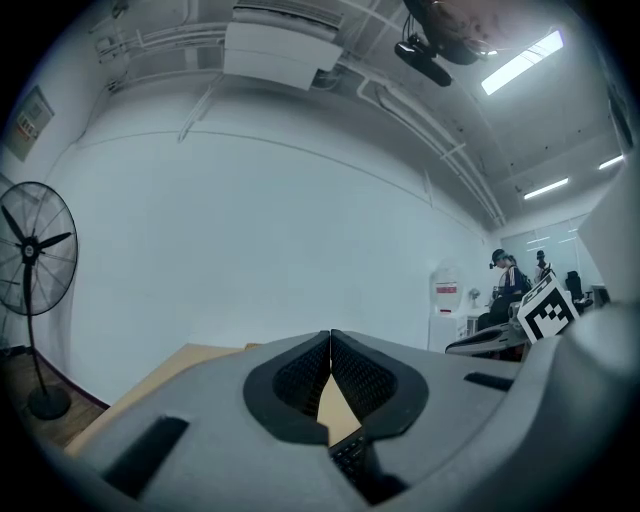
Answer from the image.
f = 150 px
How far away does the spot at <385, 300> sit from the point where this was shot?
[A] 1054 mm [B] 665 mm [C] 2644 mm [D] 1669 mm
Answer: A
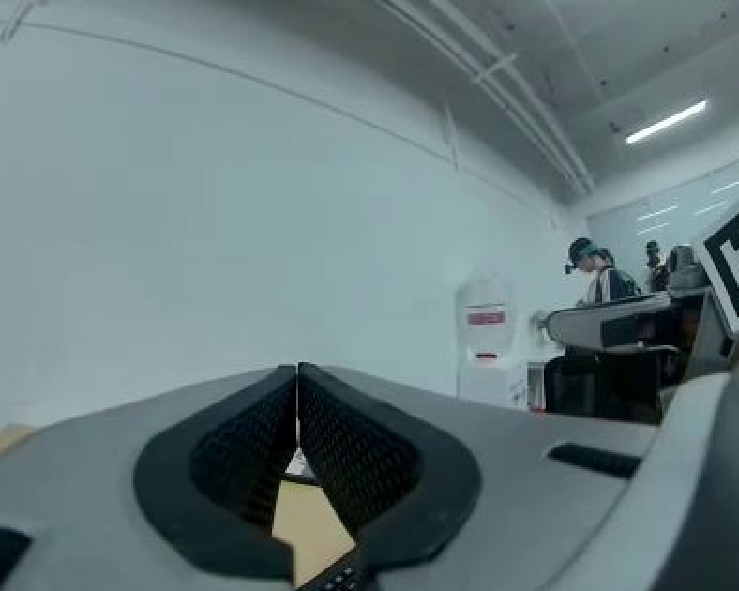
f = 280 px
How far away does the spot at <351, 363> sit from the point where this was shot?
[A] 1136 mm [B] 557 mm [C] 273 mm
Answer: A
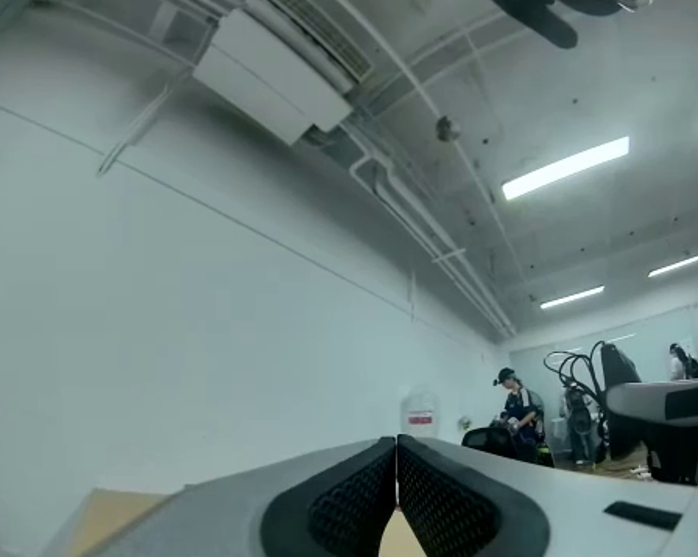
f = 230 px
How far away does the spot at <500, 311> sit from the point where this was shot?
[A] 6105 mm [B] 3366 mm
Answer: B
